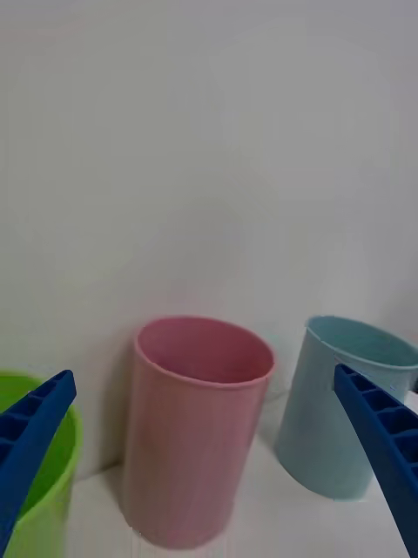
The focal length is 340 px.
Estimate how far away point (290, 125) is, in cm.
50.5
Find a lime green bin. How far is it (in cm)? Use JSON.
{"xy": [43, 506], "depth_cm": 18.3}
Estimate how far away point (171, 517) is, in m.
0.37
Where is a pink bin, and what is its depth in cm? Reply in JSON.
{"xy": [191, 436], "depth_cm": 34.2}
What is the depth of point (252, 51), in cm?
42.9
